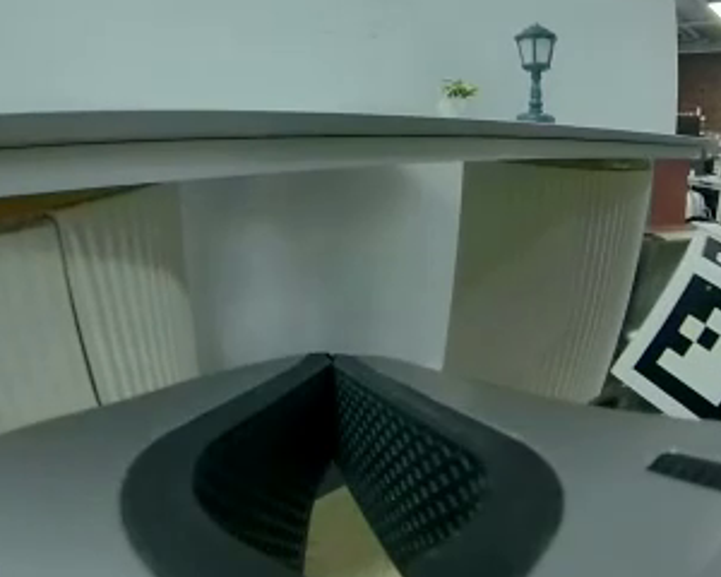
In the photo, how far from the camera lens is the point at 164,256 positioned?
0.258 metres

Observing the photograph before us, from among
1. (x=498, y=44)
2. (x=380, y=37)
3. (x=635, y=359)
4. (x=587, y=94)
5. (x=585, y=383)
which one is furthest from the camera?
(x=587, y=94)

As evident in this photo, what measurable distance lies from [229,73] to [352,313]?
0.569 meters

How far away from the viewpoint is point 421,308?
0.927 metres

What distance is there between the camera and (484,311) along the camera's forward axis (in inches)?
21.47

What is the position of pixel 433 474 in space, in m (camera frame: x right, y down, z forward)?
(0.016, 0.041, 0.080)

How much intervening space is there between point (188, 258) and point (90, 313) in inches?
19.37

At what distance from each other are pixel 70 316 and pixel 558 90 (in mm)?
1091

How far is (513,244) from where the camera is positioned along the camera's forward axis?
466 millimetres

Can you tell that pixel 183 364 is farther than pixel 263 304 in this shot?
No

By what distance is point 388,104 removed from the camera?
2.143ft

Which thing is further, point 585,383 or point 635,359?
point 585,383

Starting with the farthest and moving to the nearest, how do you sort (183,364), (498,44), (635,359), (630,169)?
(498,44) → (630,169) → (183,364) → (635,359)

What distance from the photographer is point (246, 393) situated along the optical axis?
94 mm

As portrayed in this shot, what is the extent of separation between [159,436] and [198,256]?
2.103 ft

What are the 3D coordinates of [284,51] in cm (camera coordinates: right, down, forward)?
(-13.4, -41.0, 53.5)

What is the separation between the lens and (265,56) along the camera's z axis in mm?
527

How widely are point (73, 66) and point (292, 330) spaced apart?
2.172ft

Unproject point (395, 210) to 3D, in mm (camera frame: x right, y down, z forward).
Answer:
(77, -167, 780)

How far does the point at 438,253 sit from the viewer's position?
0.879 metres

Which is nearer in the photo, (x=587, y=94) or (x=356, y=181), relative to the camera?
(x=356, y=181)

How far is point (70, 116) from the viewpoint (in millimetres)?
73

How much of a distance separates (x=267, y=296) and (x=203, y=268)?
0.145 meters
